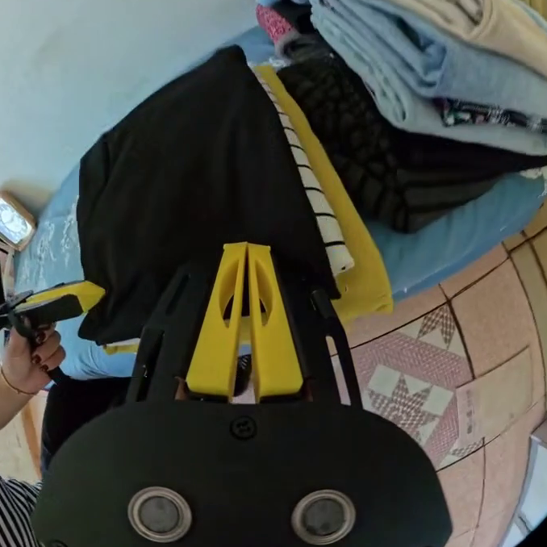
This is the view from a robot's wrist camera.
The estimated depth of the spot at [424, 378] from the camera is 36 in.
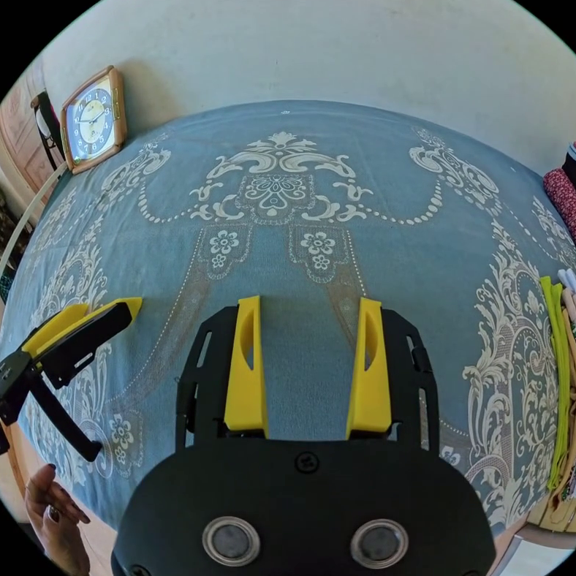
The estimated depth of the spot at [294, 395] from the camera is 8 in.
